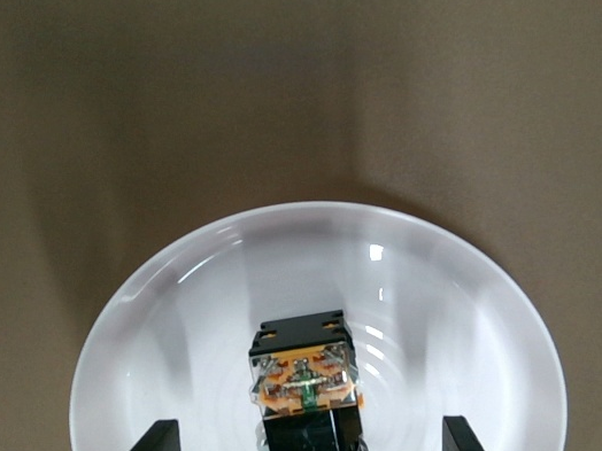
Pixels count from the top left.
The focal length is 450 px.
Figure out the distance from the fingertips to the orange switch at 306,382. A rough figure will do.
about 3 centimetres

